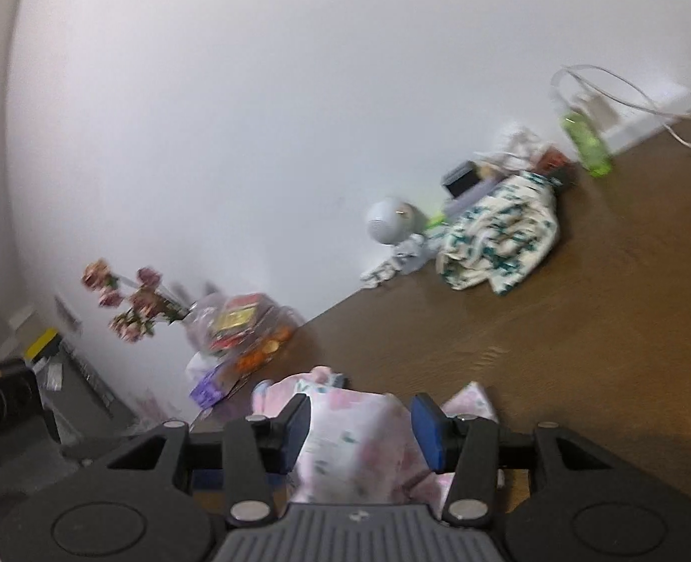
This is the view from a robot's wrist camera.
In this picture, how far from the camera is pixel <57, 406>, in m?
About 2.482 m

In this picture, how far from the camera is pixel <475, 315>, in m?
About 0.374 m

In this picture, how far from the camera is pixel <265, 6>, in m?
About 0.550 m

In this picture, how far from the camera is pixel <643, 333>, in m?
About 0.183 m

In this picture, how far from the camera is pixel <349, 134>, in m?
About 0.647 m

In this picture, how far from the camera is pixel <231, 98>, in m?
About 0.702 m

